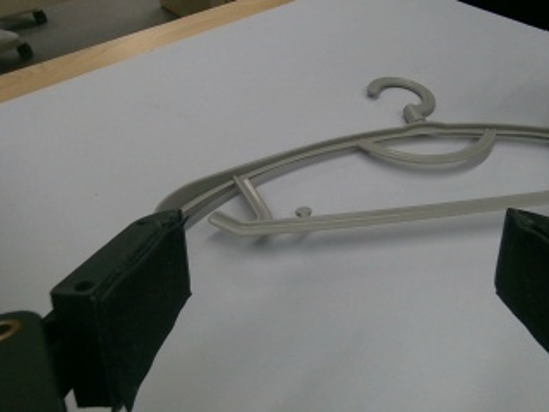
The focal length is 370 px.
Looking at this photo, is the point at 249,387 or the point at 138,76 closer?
the point at 249,387

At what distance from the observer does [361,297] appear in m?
0.214

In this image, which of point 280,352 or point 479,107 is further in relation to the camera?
point 479,107

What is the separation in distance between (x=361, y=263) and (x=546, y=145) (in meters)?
0.209

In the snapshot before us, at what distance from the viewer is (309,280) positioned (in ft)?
0.730

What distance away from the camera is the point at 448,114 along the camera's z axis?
0.329 meters

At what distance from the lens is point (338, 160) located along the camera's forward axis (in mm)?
291

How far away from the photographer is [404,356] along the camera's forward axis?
0.625 ft

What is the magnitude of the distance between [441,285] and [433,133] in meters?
0.149

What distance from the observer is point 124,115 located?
1.104ft

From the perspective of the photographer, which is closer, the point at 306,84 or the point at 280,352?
the point at 280,352

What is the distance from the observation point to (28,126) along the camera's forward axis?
329 mm

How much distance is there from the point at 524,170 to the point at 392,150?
0.105m

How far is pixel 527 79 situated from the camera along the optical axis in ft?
1.191

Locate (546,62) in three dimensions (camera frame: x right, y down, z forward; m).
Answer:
(0.299, -0.158, 0.384)

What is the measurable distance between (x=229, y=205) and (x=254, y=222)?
0.095 ft

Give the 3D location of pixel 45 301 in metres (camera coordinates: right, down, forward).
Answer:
(-0.130, 0.054, 0.221)
